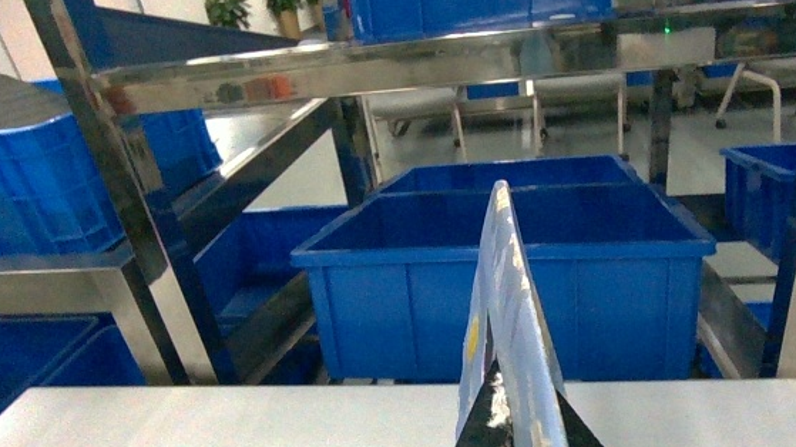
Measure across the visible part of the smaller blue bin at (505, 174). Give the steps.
Actual size ≈ 47.6 cm
Edges: (390, 180), (633, 168)
Size in the image = sqrt((633 - 390)^2 + (180 - 168)^2) = 243 px
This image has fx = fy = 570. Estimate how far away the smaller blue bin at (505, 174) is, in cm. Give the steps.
Depth = focal length * actual size / size in the image = 570 * 47.6 / 243 = 111.7 cm
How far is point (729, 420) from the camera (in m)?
0.525
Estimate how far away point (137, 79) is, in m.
0.514
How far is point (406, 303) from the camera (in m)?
0.674
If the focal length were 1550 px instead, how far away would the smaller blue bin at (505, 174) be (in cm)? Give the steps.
Depth = focal length * actual size / size in the image = 1550 * 47.6 / 243 = 303.6 cm
